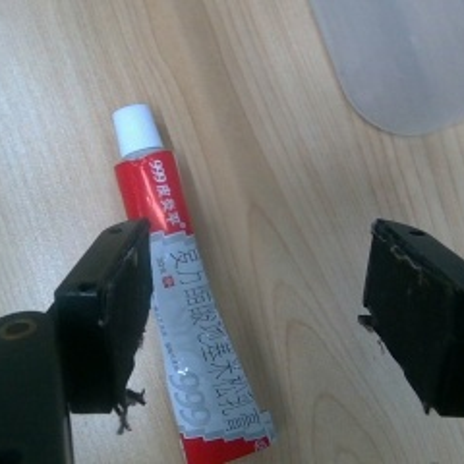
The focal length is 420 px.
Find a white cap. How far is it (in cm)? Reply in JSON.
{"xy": [138, 132], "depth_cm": 14.1}
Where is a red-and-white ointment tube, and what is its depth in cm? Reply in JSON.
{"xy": [225, 428], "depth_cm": 14.3}
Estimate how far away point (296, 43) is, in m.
0.164
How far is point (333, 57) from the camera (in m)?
0.164
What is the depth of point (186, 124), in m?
0.160
